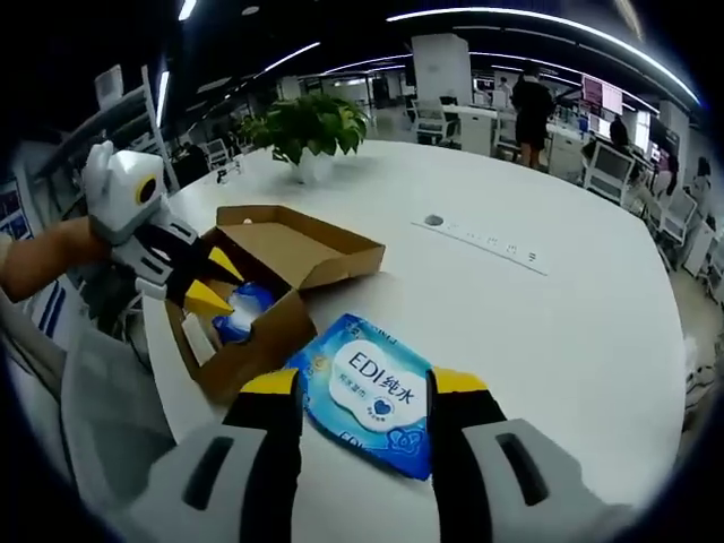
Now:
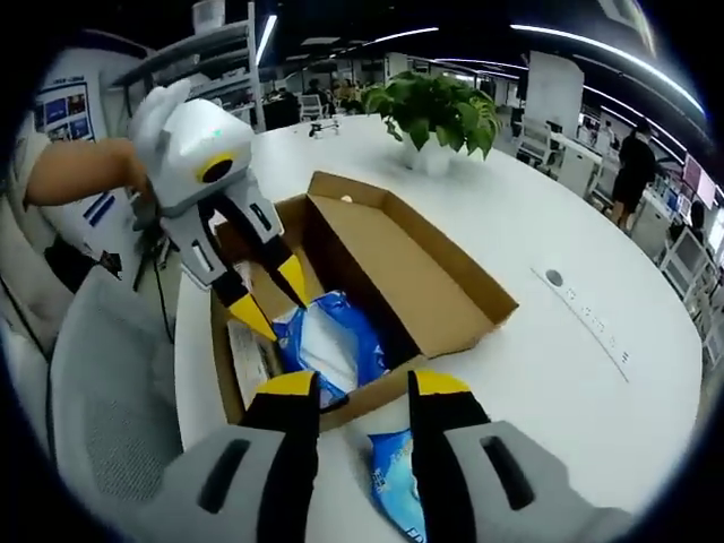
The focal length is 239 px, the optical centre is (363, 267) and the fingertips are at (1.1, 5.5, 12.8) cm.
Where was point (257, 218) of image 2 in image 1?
[179, 232]
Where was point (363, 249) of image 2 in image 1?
[264, 251]
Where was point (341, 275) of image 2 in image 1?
[252, 273]
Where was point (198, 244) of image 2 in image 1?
[146, 260]
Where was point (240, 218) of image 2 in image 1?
[168, 235]
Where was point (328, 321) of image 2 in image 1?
[247, 303]
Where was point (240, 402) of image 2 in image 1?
[196, 364]
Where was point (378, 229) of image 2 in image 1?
[276, 235]
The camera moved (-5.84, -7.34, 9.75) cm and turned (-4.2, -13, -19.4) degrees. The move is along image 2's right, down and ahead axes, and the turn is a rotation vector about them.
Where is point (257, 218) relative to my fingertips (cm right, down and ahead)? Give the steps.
Match in image 1: (179, 232)
Lens distortion: too large to triangulate
Depth by eye ≈ 17.8 cm
Right of the camera ≈ -8.6 cm
Down from the camera ≈ -4.0 cm
From the fingertips = (right, down, depth) - fingertips = (-8.6, -4.0, 17.8) - (1.1, 5.5, 12.8) = (-9.7, -9.5, 5.0) cm
Between the fingers? no
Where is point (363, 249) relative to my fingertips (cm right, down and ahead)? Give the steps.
Match in image 1: (264, 251)
Lens distortion: too large to triangulate
Depth by eye ≈ 26.4 cm
Right of the camera = (x - centre x) · depth / focal length = (363 - 363) · 26.4 / 239 = 0.0 cm
Down from the camera = (y - centre y) · depth / focal length = (249 - 267) · 26.4 / 239 = -2.0 cm
From the fingertips = (right, down, depth) - fingertips = (0.0, -2.0, 26.4) - (1.1, 5.5, 12.8) = (-1.1, -7.5, 13.6) cm
Between the fingers? no
